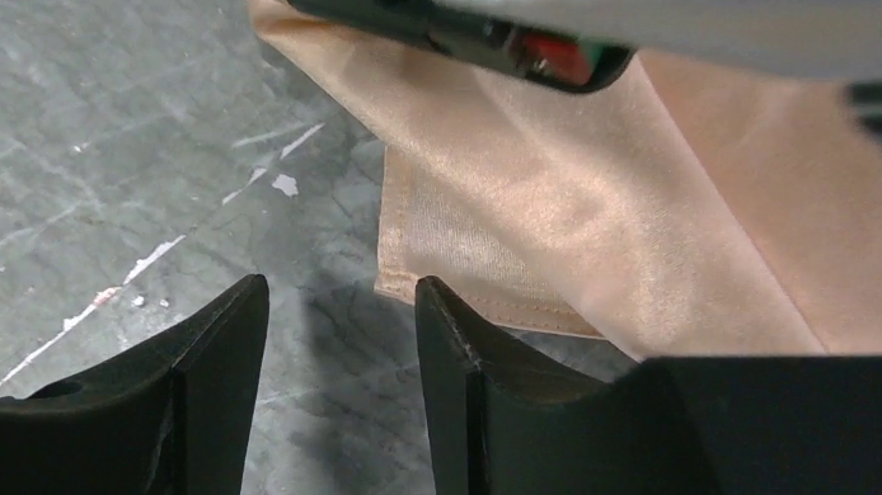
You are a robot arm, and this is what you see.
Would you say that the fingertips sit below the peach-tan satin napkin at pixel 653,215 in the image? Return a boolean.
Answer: true
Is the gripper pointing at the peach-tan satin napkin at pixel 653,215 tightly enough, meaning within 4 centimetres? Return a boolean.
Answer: false
